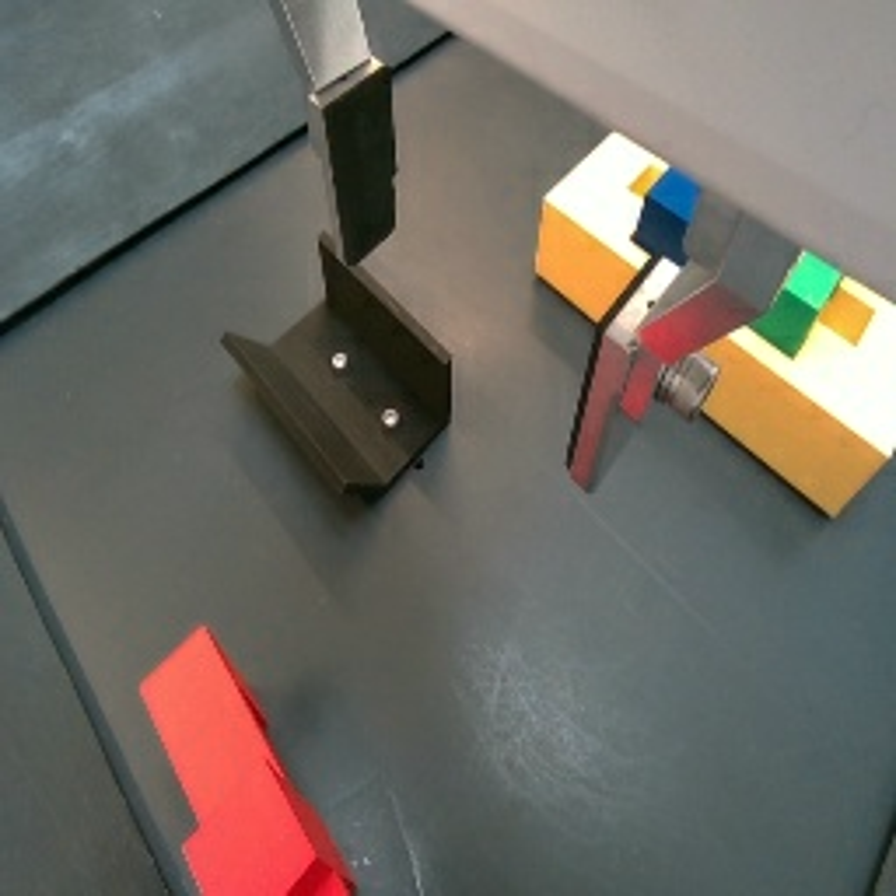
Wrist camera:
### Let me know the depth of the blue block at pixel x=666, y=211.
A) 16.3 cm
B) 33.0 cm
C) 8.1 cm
B)

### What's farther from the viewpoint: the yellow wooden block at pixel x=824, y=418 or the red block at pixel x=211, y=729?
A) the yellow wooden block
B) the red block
A)

